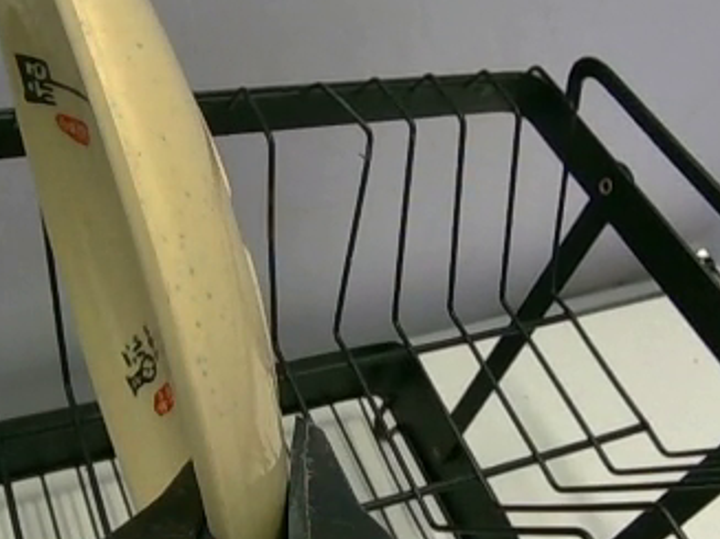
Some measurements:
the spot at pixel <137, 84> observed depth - 10 cm
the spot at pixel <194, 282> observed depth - 10 cm
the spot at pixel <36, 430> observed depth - 38 cm
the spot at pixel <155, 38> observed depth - 11 cm
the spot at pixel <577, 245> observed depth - 33 cm
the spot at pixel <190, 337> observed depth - 10 cm
